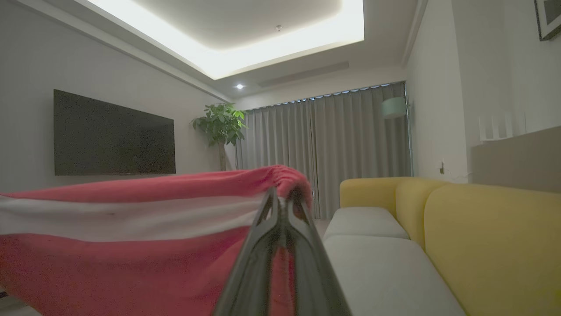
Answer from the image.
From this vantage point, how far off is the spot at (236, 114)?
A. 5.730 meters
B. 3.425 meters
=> B
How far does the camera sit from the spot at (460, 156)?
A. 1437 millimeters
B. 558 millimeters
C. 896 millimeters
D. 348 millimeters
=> A
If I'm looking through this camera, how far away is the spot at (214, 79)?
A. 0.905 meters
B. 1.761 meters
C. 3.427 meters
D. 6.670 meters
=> C
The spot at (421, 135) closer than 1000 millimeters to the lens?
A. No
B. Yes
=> A
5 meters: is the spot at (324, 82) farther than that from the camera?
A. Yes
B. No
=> B
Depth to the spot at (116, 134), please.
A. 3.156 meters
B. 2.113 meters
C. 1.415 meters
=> B
